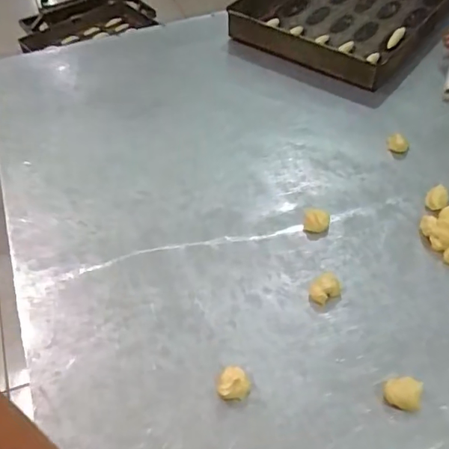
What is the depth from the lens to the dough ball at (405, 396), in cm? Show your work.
Edge pixels: (382, 392), (423, 392)
Actual span across the view ≈ 4.7 cm
Span in pixels = 423 - 382 = 41 px
Focal length ≈ 480 px
Distance from the camera = focal length × actual span / span in pixels = 480 × 4.7 / 41 = 55.0 cm
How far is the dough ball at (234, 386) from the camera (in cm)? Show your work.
Edge pixels: (234, 366), (234, 401)
Actual span across the view ≈ 4.2 cm
Span in pixels = 401 - 366 = 35 px
Distance from the camera = focal length × actual span / span in pixels = 480 × 4.2 / 35 = 57.6 cm
